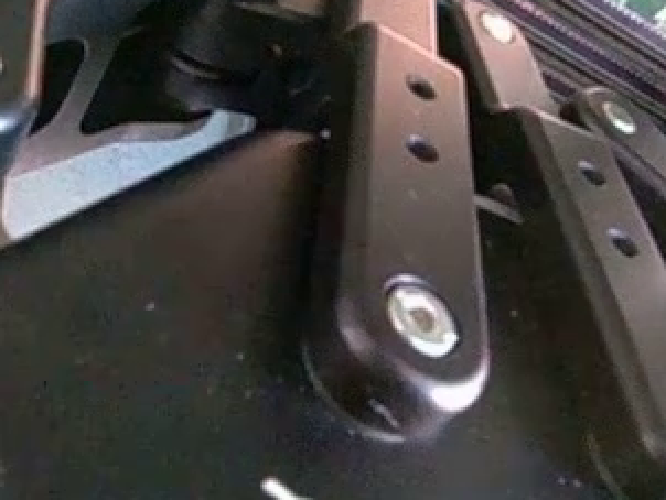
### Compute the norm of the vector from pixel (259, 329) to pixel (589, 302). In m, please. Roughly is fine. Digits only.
0.03

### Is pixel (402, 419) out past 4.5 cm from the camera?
Yes

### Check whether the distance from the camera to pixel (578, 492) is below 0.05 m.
No

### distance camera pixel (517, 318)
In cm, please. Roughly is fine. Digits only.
8

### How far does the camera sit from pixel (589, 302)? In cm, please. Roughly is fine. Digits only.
8

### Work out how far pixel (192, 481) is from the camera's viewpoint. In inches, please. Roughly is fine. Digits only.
2

